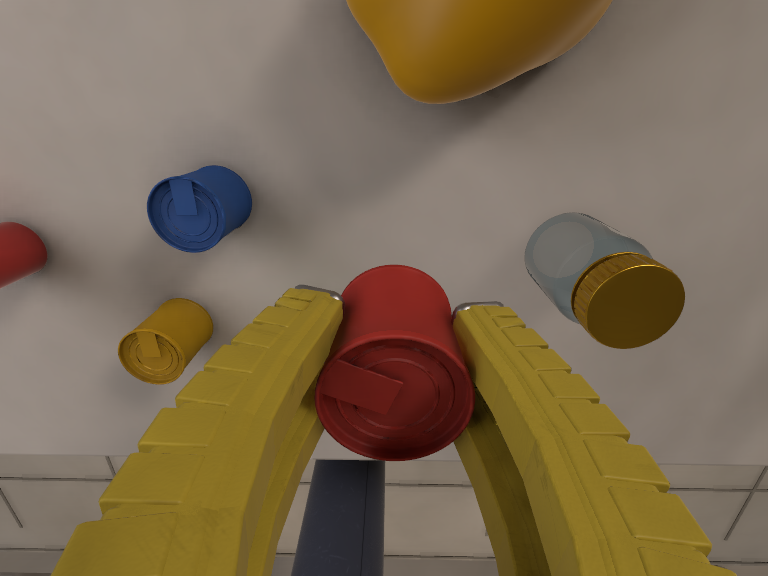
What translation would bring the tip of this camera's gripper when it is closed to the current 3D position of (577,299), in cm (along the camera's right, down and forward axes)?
(11.2, -1.8, 8.8)

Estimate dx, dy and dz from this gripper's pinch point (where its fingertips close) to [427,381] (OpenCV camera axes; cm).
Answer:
(1.0, 0.5, -2.4)

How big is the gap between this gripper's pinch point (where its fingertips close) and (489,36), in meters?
0.16

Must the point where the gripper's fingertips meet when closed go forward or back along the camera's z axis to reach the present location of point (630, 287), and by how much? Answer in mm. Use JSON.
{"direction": "forward", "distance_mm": 70}

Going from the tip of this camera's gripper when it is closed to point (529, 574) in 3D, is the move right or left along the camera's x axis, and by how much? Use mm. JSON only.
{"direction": "right", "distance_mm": 29}

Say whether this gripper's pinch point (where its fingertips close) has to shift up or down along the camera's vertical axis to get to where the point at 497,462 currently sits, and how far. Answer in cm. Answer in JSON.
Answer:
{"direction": "down", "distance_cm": 2.6}

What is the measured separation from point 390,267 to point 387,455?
69 mm

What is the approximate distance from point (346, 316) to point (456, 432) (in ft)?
0.17

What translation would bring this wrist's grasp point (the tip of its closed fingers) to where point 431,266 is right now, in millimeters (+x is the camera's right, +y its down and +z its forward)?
(35, -42, 176)

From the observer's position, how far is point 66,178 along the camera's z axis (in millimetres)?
296

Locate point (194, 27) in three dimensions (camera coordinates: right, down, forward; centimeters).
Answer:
(-12.3, -17.0, 25.4)

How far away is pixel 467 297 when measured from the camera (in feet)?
1.09

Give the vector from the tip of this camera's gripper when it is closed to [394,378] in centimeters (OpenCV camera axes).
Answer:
(0.0, 0.4, -2.4)

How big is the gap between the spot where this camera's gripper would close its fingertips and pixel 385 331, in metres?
0.04

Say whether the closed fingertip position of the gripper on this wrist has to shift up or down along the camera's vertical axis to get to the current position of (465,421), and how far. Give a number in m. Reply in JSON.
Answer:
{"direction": "down", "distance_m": 0.018}

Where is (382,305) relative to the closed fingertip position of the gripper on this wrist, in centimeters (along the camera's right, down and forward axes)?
(-0.4, -1.9, -1.6)

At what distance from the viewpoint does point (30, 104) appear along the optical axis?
275mm

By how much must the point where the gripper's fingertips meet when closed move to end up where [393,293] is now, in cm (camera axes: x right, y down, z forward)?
(0.0, -2.2, -0.8)

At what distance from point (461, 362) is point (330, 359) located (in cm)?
3.8

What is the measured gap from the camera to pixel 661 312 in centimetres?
22.1
